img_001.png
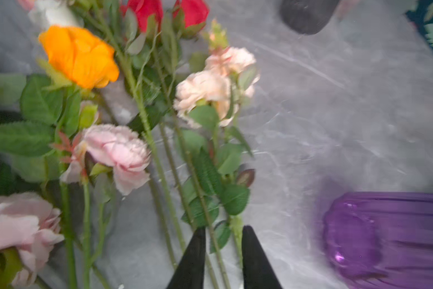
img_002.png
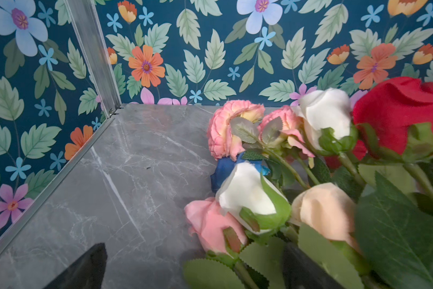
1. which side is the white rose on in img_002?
Right.
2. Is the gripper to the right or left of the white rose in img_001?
Right.
